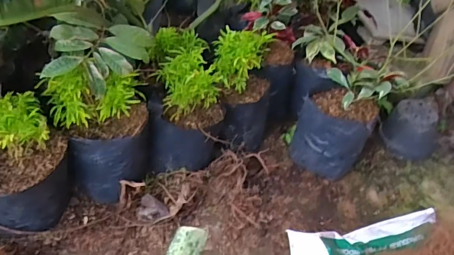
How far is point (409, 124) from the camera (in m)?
0.92
